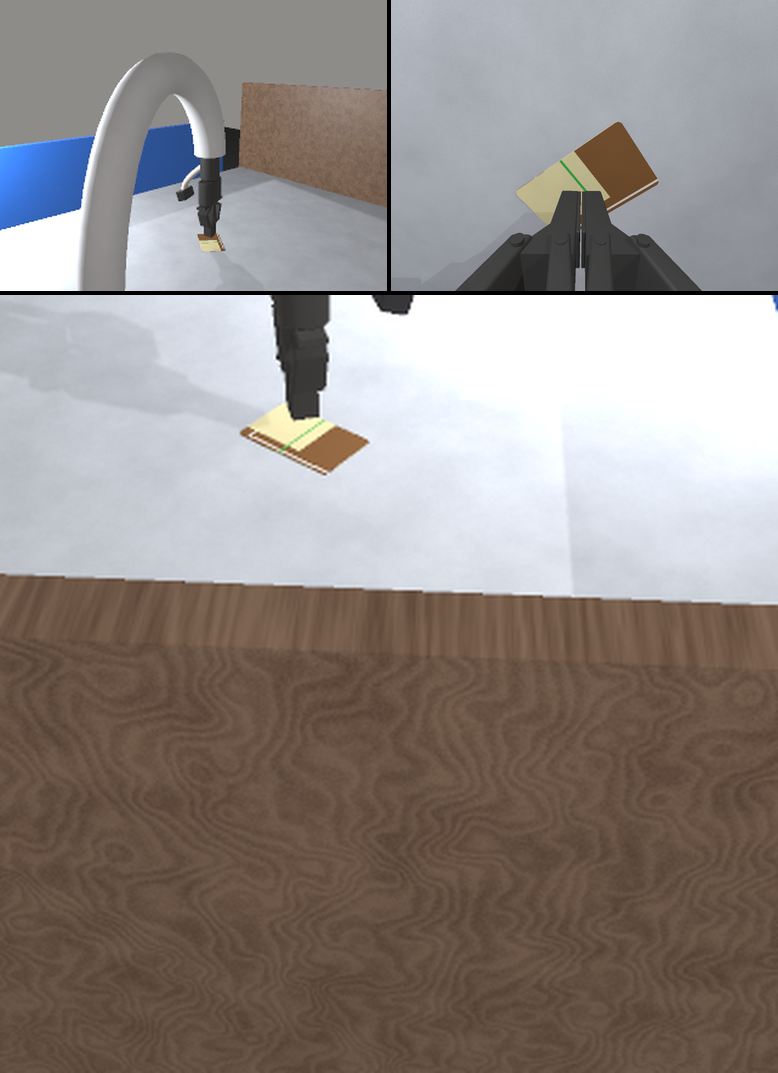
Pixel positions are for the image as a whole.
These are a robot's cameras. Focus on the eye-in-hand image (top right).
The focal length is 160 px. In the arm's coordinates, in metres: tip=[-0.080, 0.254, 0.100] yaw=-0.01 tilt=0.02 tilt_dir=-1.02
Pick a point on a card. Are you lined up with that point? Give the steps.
Card: pixel (593, 171)
Where the gripper would land: (581, 186)
Gap right in the image ≈ 0.008 m
Gap up in the image ≈ 0.011 m
Image right, in the arm's axes = (cos(yaw), sin(yaw)) = (cos(-0.01), sin(-0.01)) = (1.000, -0.010)
Image up, in the arm's axes = (-sin(yaw), cos(yaw)) = (0.010, 1.000)
Move = gap right · image right + gap up · image up = 0.008 · (1.000, -0.010) + 0.011 · (0.010, 1.000) = (0.008, 0.011) m
Target = tip + move = (-0.080, 0.254) + (0.008, 0.011) = (-0.072, 0.265) m
Distance to move = √(0.008² + 0.011²) = 0.014 m
Lined up (within 0.02 m)? 0.014 < 0.02, so yes
